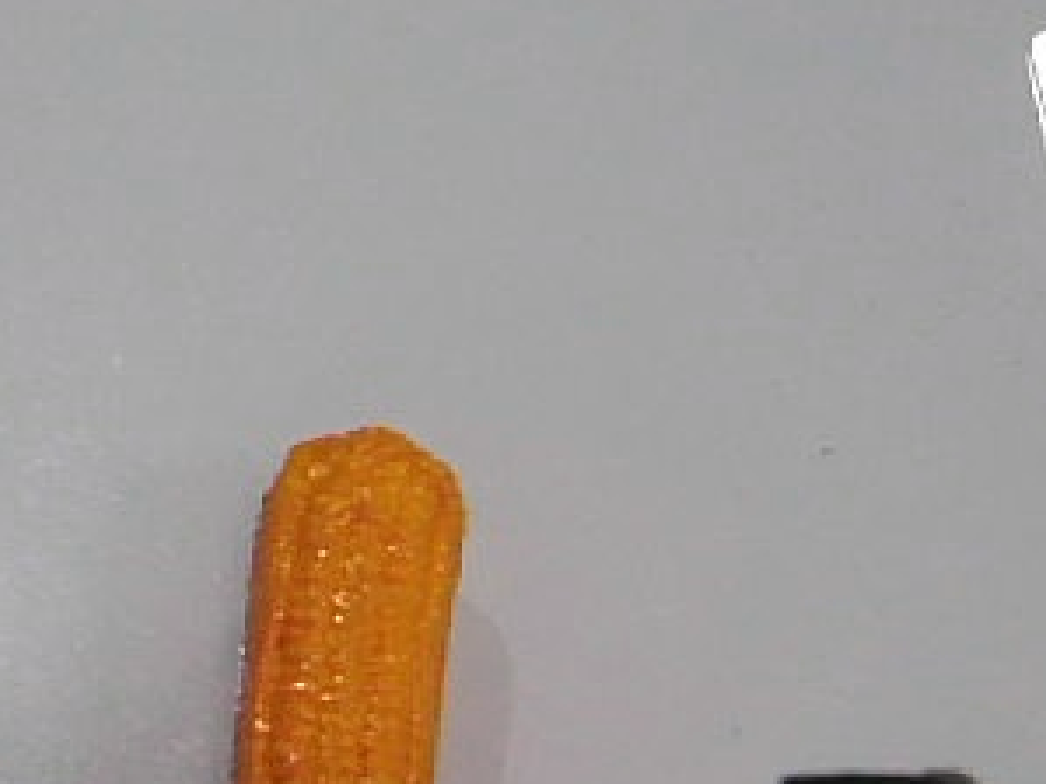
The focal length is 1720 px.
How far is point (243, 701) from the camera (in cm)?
35.3
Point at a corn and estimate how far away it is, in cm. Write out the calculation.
Location: (355, 572)
Edge pixels: (240, 740), (431, 762)
Size in the image = √((431 - 240)² + (762 - 740)²) = 192 px
Physical size ≈ 3.8 cm
Distance = focal length × physical size / size in the image = 1720 × 3.8 / 192 = 34.0 cm
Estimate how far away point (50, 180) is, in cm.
48.4
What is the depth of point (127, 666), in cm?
39.3
